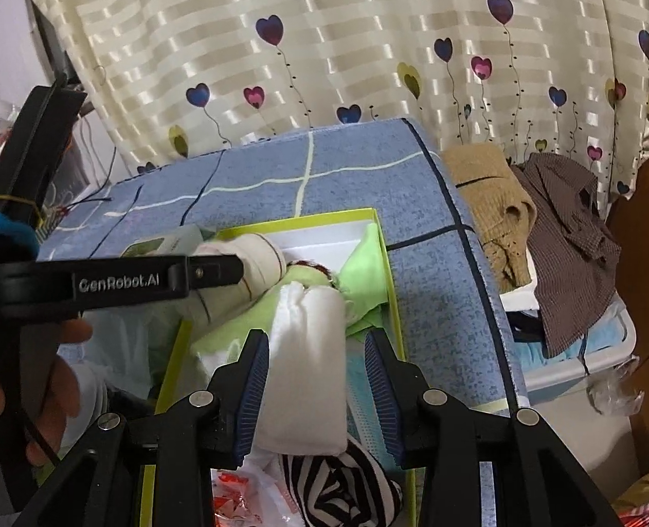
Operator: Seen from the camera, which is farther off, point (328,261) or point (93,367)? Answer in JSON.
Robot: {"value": "point (328,261)"}
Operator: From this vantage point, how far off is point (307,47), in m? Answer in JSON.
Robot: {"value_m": 0.480}
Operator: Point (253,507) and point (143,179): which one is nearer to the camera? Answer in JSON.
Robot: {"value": "point (253,507)"}
